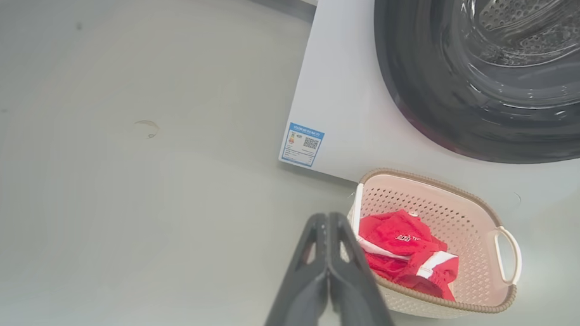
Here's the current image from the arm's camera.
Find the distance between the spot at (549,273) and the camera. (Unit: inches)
It's about 26.6 inches away.
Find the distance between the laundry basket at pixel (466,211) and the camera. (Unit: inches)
It's about 23.1 inches away.
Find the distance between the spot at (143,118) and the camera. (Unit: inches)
It's about 29.4 inches away.
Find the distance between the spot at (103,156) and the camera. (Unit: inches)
It's about 26.1 inches away.
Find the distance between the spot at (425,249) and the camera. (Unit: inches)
It's about 21.3 inches away.
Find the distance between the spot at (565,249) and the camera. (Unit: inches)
It's about 29.0 inches away.
